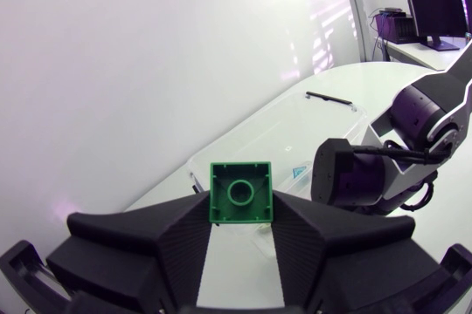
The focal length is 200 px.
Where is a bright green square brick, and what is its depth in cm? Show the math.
Position in the image: (241, 185)
Edges: (239, 162), (241, 223)
Apparent size = √((241 − 239)² + (223 − 162)²) = 61 px
Physical size ≈ 3.4 cm
Distance from the camera = focal length × physical size ÷ apparent size = 200 × 3.4 ÷ 61 = 11.1 cm
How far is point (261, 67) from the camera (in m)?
0.757
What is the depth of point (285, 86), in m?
0.864
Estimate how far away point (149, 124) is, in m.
0.570
